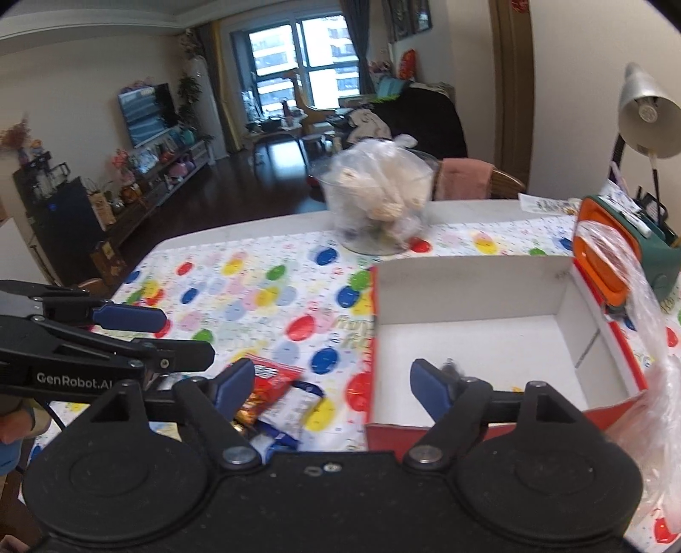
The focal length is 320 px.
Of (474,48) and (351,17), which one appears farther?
(351,17)

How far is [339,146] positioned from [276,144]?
2.68 metres

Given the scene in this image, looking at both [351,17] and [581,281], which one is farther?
[351,17]

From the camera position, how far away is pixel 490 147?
1.94 meters

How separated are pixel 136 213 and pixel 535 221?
3131mm

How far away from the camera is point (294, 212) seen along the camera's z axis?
2495 millimetres

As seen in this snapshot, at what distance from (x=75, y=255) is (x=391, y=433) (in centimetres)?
260.4

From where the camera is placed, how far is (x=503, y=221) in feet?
2.03

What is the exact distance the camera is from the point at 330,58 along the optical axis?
12.589ft

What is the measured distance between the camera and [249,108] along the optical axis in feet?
14.03

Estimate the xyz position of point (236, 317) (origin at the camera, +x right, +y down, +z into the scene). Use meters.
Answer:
(-0.164, 0.046, 0.509)

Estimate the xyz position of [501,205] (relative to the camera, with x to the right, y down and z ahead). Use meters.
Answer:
(0.404, -0.206, 0.675)

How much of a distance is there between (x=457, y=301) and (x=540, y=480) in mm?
385

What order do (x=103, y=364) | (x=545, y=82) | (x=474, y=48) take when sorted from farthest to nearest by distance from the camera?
(x=474, y=48)
(x=545, y=82)
(x=103, y=364)

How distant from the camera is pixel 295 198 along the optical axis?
106.54 inches

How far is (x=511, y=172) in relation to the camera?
204.7cm

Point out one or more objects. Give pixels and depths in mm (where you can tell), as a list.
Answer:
- blue-and-white packet [293, 404]: 354 mm
- dark brown packet [449, 365]
- red-and-white cardboard box [468, 285]: 386 mm
- loose clear plastic bag [638, 319]
- red snack packet [264, 387]: 349 mm

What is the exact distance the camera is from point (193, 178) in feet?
12.51
